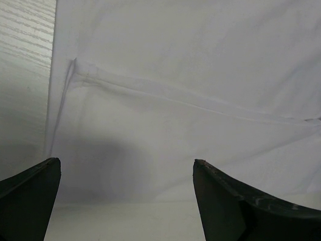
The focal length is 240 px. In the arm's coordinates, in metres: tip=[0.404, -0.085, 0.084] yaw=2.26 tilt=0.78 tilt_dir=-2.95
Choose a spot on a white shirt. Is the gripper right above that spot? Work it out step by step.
White shirt: pixel (187, 62)
Spot straight below the gripper: (95, 140)
Offset right in the image ~ 0.091 m
Offset up in the image ~ 0.069 m
Image right, in the arm's axes = (cos(yaw), sin(yaw)) = (cos(2.26), sin(2.26)) = (-0.636, 0.772)
Image up, in the arm's axes = (-sin(yaw), cos(yaw)) = (-0.772, -0.636)
Move = offset right * image right + offset up * image up = 0.091 * (-0.636, 0.772) + 0.069 * (-0.772, -0.636) = (-0.111, 0.026) m
New position = tip + move = (0.404, -0.085) + (-0.111, 0.026) = (0.293, -0.059) m
Distance to move = sqrt((-0.111)**2 + 0.026**2) = 0.114 m
Lined up (within 0.02 m)? 0.114 >= 0.02, so no
